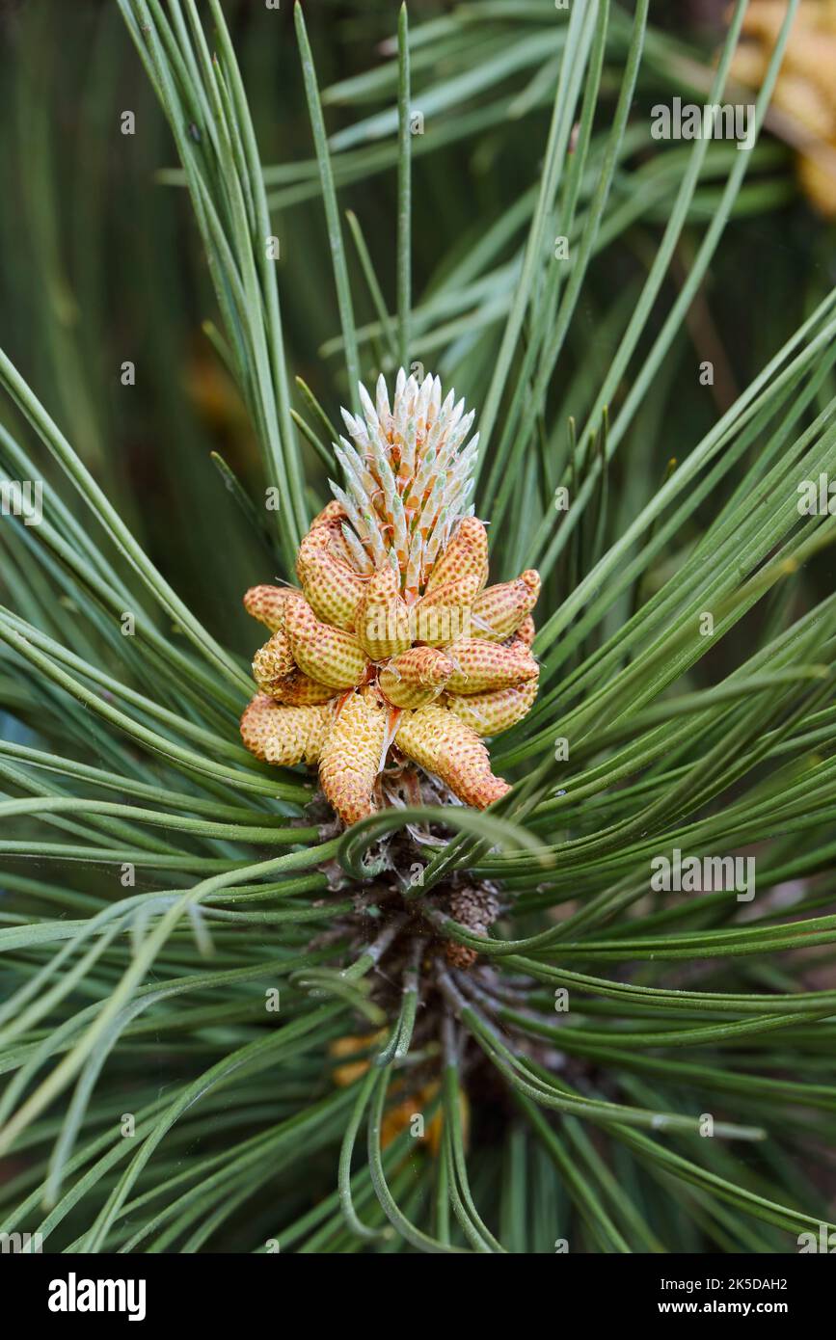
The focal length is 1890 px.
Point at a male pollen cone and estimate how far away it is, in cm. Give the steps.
Position in the image: (394, 615)
Endpoints: (366, 817), (426, 378)
Apparent size = sqrt((426 - 366)**2 + (817 - 378)**2) = 443 px
Physical size ~ 7.0 cm
Depth = focal length * physical size / apparent size = 1890 * 7.0 / 443 = 29.9 cm
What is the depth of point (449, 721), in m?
0.30
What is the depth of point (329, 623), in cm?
30.1
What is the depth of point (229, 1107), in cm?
35.3
